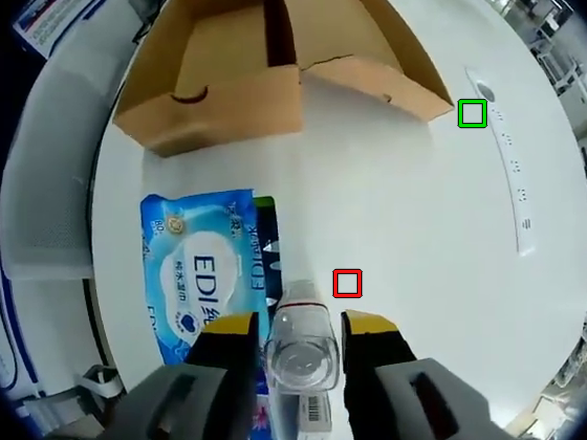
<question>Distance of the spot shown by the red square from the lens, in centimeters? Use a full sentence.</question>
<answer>The distance between the camera and the spot shown by the red square comes out to 18.5 cm.</answer>
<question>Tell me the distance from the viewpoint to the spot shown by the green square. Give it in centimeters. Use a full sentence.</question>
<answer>The camera is separated from the spot shown by the green square by 19.9 cm.</answer>
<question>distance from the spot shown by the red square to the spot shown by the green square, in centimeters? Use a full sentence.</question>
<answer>The straight-line distance between the spot shown by the red square and the spot shown by the green square is 27.9 cm.</answer>
